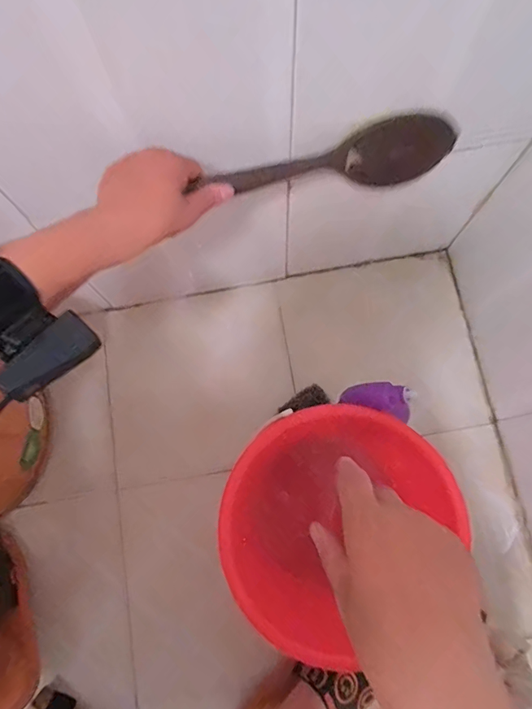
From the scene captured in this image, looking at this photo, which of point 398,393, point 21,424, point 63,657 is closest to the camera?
point 398,393

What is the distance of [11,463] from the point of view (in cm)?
60.3

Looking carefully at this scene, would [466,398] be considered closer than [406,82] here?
No

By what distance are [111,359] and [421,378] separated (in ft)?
1.71

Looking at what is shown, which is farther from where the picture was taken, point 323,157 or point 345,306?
point 345,306

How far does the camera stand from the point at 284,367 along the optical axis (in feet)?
2.61

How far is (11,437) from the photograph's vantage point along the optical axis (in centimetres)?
58.7

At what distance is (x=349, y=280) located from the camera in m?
0.79

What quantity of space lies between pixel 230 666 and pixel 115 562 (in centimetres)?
23.9

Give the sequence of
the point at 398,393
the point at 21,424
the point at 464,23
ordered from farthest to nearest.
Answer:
the point at 21,424 > the point at 398,393 > the point at 464,23

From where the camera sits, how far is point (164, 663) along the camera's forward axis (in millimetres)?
694

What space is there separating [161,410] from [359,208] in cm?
45.9

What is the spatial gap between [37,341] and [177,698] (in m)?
0.63

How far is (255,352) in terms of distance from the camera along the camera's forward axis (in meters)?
0.80

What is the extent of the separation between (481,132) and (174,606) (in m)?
0.78

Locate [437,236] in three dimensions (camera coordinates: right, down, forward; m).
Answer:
(0.276, -0.191, 0.738)

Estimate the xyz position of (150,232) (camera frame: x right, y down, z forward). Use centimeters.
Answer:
(-9.3, -9.9, 37.1)

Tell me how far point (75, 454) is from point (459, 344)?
655 mm

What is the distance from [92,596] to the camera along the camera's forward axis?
27.56 inches

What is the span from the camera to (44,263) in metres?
0.33

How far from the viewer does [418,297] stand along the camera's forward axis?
76.0cm

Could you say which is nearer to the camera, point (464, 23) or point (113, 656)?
point (464, 23)

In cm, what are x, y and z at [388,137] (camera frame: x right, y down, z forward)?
(12.3, -21.8, 46.0)
